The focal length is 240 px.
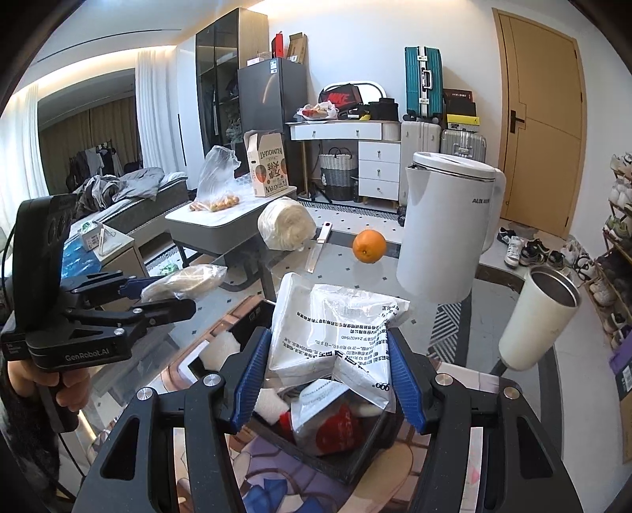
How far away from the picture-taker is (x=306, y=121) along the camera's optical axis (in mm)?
1820

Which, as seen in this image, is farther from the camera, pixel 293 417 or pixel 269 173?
pixel 269 173

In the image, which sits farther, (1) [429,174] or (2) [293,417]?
(1) [429,174]

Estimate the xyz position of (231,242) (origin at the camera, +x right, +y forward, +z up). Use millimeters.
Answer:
(-419, 992, 133)

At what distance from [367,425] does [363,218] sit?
1.731 metres

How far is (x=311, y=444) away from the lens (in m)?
0.173

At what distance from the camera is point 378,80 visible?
1673 millimetres

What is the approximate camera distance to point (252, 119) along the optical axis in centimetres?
194.5

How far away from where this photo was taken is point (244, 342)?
0.256 meters

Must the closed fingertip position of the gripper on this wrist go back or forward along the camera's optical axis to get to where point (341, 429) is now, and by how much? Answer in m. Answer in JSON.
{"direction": "forward", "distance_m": 0.045}

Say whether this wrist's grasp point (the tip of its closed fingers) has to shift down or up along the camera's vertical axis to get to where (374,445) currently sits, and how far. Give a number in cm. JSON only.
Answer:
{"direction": "down", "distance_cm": 9.8}

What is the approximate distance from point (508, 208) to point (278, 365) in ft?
8.273

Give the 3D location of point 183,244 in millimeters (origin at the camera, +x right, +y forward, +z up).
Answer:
(-798, 1163, 162)

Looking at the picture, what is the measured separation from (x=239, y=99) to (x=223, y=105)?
0.430m

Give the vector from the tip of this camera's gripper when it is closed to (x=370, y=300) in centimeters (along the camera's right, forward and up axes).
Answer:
(2.3, 0.6, 2.1)

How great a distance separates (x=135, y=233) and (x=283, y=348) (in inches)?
72.51

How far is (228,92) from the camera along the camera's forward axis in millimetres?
1996

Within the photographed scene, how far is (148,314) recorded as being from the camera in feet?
0.443

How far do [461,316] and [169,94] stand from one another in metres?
3.974

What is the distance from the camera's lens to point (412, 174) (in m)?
0.309

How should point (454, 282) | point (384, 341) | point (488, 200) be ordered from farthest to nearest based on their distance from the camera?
1. point (454, 282)
2. point (488, 200)
3. point (384, 341)

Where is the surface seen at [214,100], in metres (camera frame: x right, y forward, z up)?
(-1.321, 2.049, 2.011)

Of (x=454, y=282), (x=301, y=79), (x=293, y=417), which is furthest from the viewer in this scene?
(x=301, y=79)

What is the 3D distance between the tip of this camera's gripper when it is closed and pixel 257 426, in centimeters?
11.1

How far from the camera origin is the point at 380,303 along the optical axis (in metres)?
0.133

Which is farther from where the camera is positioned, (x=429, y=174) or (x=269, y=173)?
(x=269, y=173)

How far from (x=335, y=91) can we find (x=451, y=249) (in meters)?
2.206
